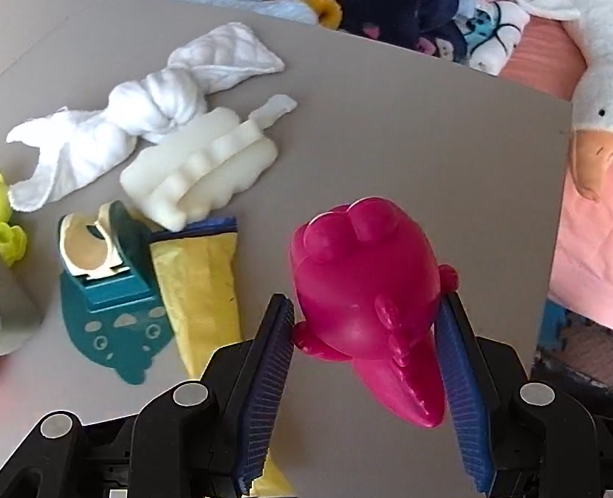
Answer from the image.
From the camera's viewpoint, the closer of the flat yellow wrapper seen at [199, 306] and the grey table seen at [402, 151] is the flat yellow wrapper.
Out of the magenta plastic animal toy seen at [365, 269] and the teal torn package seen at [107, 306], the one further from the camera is the teal torn package.
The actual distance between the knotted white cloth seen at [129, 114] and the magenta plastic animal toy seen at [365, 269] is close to 20.8cm.
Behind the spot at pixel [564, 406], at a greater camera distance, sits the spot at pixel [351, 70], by 24.9cm.
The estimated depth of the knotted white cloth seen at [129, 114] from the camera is 25.0cm.
